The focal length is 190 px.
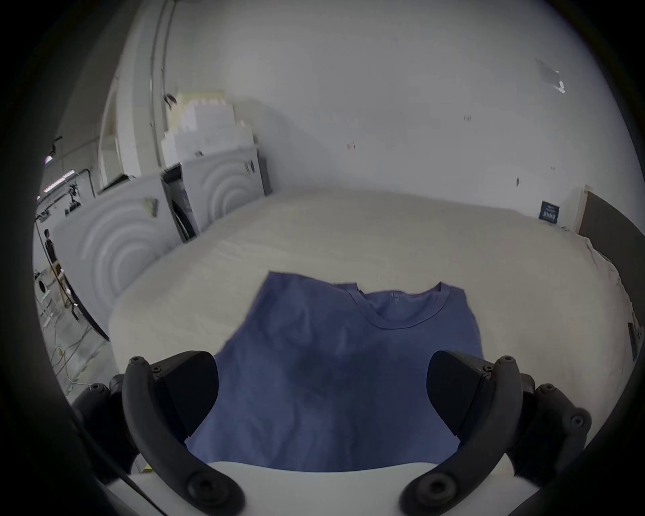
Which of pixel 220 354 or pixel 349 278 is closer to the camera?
pixel 220 354

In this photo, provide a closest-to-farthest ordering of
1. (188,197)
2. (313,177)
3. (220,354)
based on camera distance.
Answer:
(220,354) → (188,197) → (313,177)

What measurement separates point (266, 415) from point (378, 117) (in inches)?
46.66

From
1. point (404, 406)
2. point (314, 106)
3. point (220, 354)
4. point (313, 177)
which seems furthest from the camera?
point (313, 177)

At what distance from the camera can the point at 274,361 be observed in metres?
0.234

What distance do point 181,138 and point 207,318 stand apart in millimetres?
872

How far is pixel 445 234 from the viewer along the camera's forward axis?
489 millimetres

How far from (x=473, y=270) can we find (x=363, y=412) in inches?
14.70

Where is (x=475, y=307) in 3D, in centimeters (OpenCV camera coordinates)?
(27.6, 8.9, 26.5)

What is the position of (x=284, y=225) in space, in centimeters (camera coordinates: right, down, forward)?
(-13.3, -11.4, 63.7)

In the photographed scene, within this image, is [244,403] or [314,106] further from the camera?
[314,106]

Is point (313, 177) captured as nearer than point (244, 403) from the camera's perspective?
No

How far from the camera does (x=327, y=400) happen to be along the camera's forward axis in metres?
0.187

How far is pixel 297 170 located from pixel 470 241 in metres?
1.079

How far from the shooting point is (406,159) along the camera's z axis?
33.97 inches

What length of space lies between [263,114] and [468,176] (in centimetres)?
132.9

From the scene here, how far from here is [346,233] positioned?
1.773 feet

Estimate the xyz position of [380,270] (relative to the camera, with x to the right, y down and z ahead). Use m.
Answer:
(0.120, 0.025, 0.387)

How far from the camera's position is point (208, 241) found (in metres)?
0.611

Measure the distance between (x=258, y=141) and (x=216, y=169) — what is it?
0.507 meters

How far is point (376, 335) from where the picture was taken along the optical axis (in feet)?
0.829

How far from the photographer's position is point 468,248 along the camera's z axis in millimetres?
419

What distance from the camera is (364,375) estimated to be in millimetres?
210
